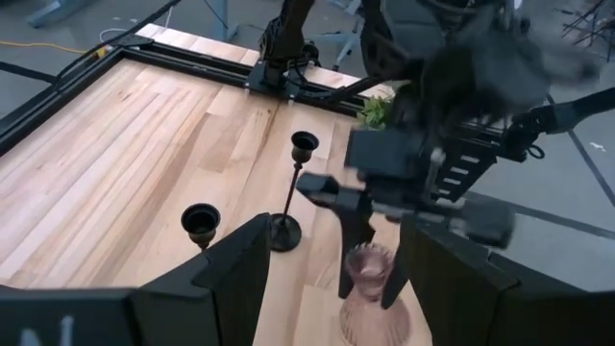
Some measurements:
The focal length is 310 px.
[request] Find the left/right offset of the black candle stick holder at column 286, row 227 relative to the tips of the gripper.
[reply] Maybe 49 mm to the left.
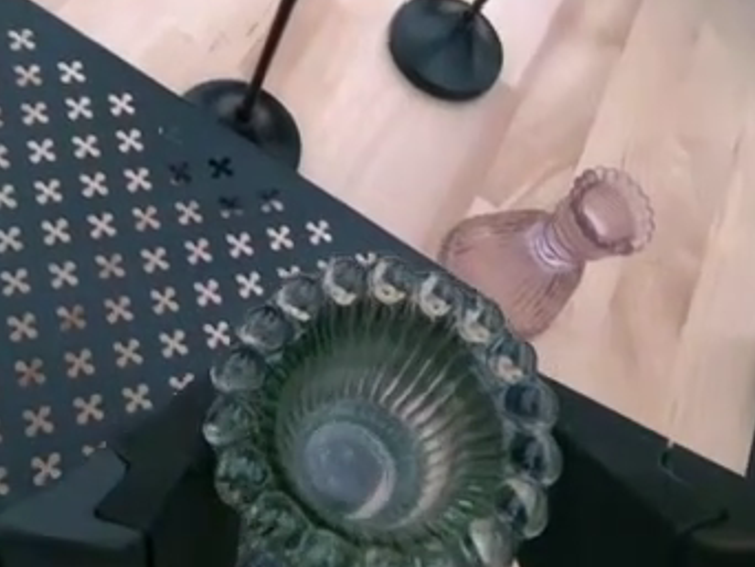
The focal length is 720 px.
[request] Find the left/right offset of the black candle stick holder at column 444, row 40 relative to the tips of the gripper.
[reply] Maybe 66 mm to the right.
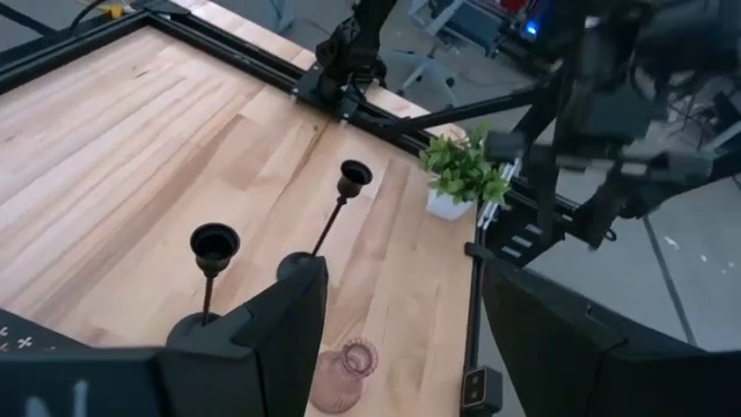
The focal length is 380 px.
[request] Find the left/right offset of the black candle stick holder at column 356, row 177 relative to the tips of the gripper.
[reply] Maybe 28 mm to the left.
